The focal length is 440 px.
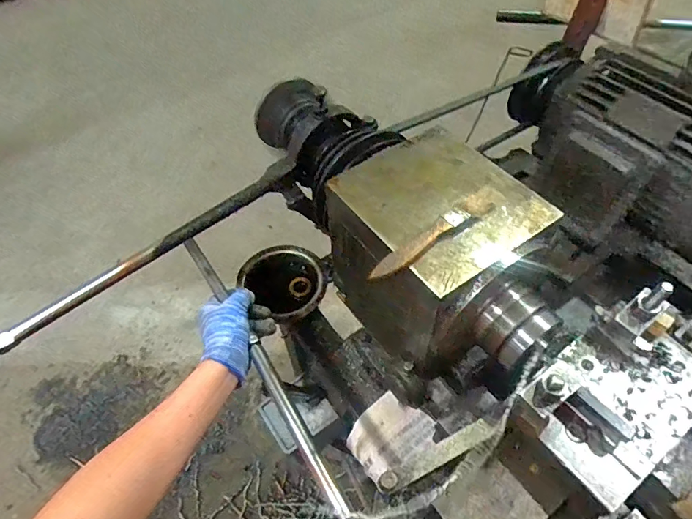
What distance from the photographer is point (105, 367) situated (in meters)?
1.44

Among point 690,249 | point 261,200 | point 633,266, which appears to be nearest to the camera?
point 690,249

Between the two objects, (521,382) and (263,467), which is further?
(263,467)

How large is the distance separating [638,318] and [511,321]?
0.414 feet

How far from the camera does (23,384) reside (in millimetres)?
1428

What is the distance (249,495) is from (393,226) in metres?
1.09

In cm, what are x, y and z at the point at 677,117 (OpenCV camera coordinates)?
(39.7, -17.0, 52.8)

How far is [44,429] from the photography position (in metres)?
1.33

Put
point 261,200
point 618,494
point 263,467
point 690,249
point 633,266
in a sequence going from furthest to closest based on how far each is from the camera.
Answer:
point 261,200, point 263,467, point 633,266, point 690,249, point 618,494

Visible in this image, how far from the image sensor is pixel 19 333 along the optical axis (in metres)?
0.47

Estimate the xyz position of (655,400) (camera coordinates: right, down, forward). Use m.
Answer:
(0.281, 0.128, 0.401)

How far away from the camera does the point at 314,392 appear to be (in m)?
0.67

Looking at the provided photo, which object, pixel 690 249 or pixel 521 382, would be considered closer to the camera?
pixel 521 382

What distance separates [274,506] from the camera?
118.5 cm

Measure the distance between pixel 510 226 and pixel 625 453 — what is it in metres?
0.21

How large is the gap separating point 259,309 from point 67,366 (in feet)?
3.98

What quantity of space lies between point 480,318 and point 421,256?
8.8cm

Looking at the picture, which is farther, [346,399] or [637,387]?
[346,399]

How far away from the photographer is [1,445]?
4.234 ft

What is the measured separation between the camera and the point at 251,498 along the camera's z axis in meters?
1.21

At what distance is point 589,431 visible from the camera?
0.39 m

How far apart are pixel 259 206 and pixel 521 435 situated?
1.46 meters

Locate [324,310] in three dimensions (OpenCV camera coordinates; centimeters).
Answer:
(-7.3, 17.3, 151.7)
